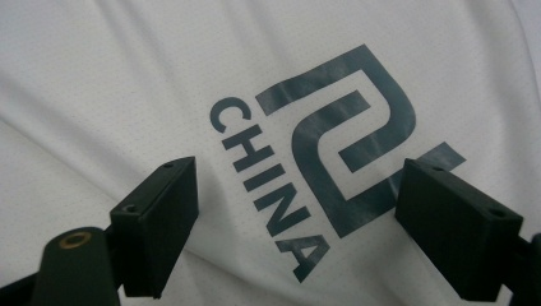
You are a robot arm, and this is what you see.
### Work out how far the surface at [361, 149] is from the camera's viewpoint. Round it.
The surface at [361, 149] lies at roughly 0.11 m from the camera.

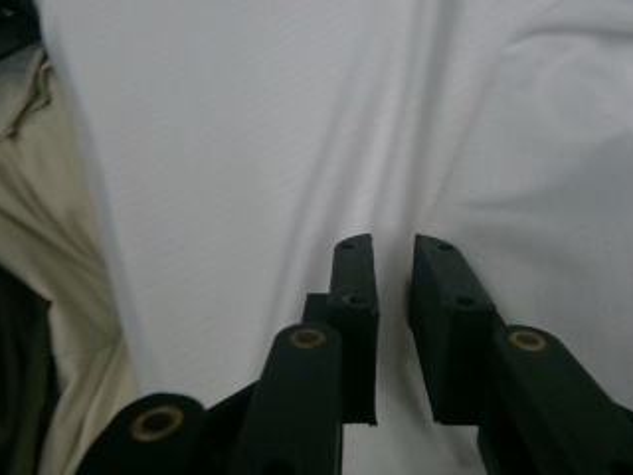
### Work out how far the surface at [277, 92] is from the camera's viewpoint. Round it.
The surface at [277, 92] lies at roughly 0.15 m from the camera.

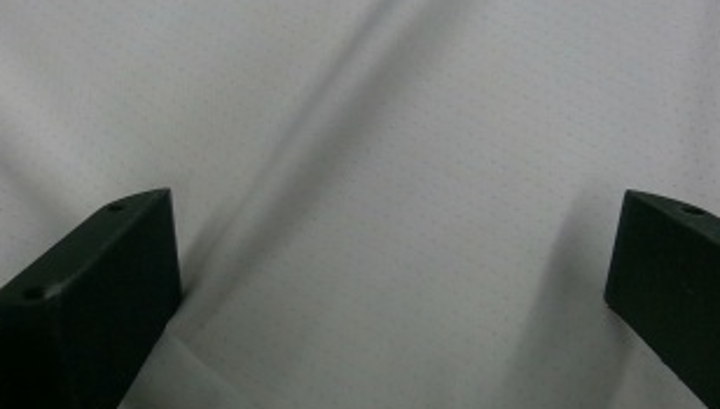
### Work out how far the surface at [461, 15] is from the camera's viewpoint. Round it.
The surface at [461, 15] lies at roughly 0.15 m from the camera.

